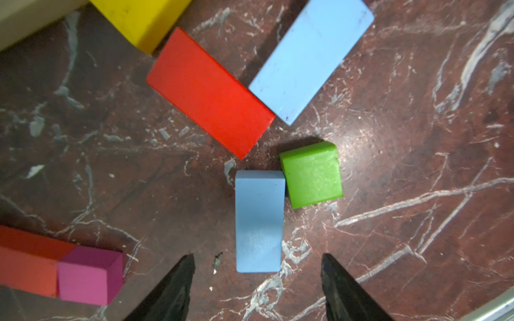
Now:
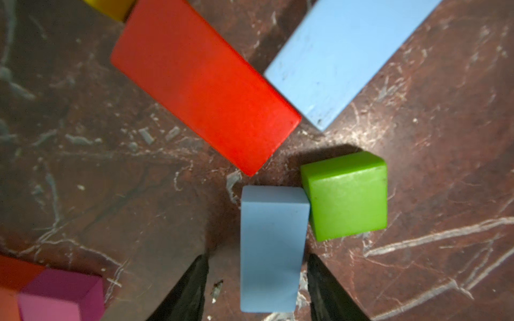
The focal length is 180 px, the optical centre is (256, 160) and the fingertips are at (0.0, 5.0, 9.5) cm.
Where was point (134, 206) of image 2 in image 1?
[152, 189]
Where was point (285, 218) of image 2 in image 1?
[268, 190]
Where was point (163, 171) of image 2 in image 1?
[176, 160]
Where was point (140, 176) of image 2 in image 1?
[158, 165]
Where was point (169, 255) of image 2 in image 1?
[178, 231]
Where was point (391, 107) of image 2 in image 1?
[341, 108]
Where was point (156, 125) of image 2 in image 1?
[172, 125]
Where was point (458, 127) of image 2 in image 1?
[391, 122]
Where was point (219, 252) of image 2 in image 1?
[218, 227]
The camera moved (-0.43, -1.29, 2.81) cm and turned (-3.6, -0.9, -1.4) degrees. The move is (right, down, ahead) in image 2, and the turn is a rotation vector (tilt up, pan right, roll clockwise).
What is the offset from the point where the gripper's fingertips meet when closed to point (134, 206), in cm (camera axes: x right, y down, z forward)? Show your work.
In image 1: (152, 189)
Lens distortion: small
Without the rotation = (152, 189) rotated by (3.6, 0.9, 1.4) degrees = (156, 175)
Shift in y = 175 - 206 = -31 px
Pixels from centre = 175 - 160 = 15 px
Depth = (focal length * move down - pixels from centre * move ahead) / shift = (180 * (-1.29) - 15 * 2.81) / (-31) = (-232.2 - 42.15) / (-31) = -274.35 / (-31) = 8.9 cm
Right of the camera ≈ -6.0 cm
Down from the camera ≈ 2.1 cm
Offset = (right, down, depth) - fingertips = (-6.0, 2.1, 8.9) - (0.0, 5.0, 9.5) = (-6.0, -2.9, -0.6) cm
Between the fingers? no
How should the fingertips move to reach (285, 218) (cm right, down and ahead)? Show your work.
In image 1: (268, 190)
Lens distortion: small
Without the rotation = (268, 190) rotated by (3.6, 0.9, 1.4) degrees = (270, 179)
Shift in y = 179 - 218 = -39 px
Pixels from centre = 179 - 160 = 19 px
Depth = (focal length * move down - pixels from centre * move ahead) / shift = (180 * (-1.29) - 19 * 2.81) / (-39) = (-232.2 - 53.39) / (-39) = -285.59 / (-39) = 7.3 cm
Right of the camera ≈ 1.2 cm
Down from the camera ≈ 2.2 cm
Offset = (right, down, depth) - fingertips = (1.2, 2.2, 7.3) - (0.0, 5.0, 9.5) = (1.2, -2.8, -2.2) cm
Between the fingers? no
